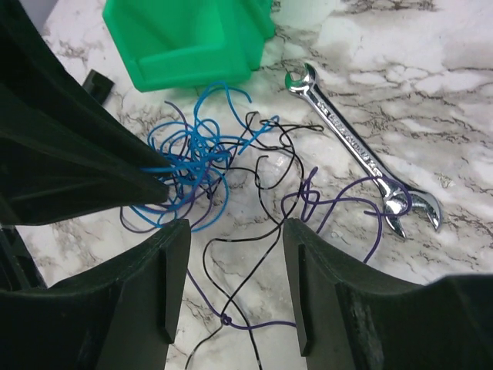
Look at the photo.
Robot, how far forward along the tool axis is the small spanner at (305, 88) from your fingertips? 119 mm
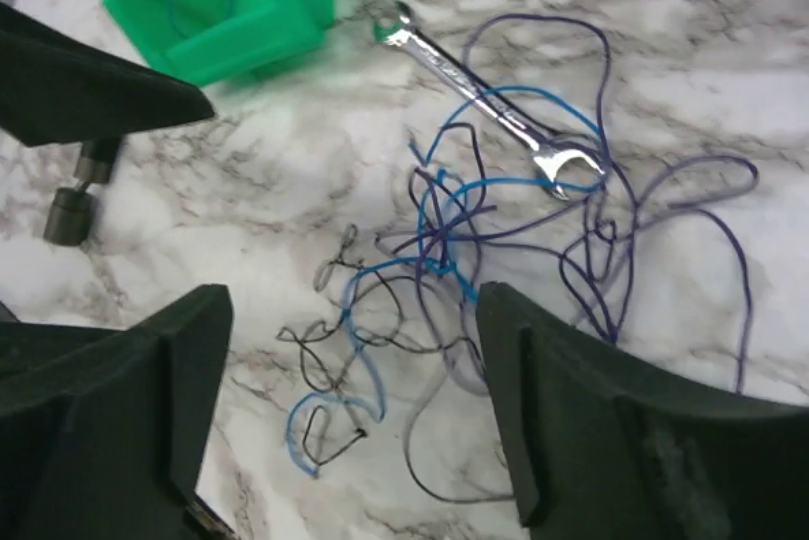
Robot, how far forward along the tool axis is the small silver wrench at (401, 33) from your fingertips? 178 mm
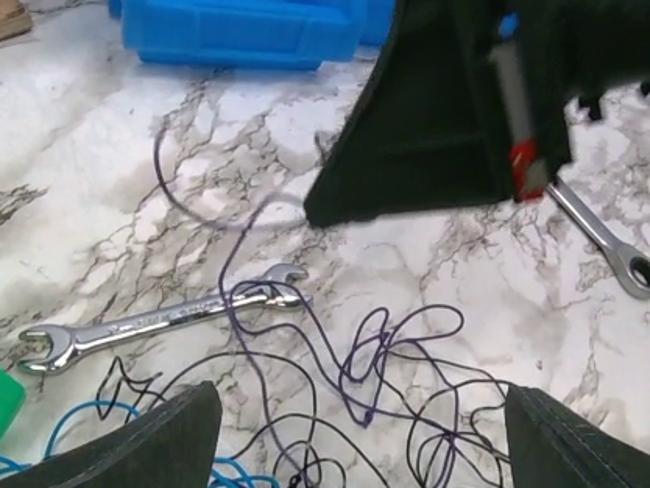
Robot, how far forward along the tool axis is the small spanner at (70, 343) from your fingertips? 95 mm
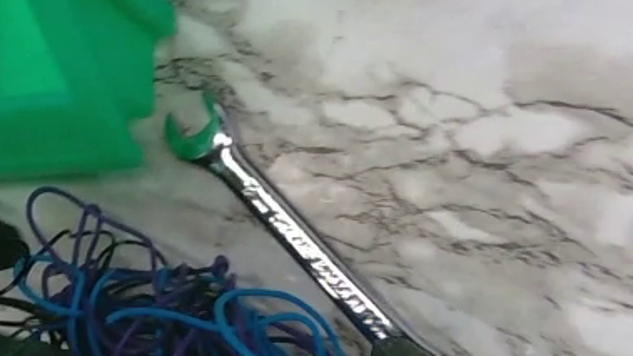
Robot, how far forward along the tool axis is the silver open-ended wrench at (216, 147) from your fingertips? 94 mm
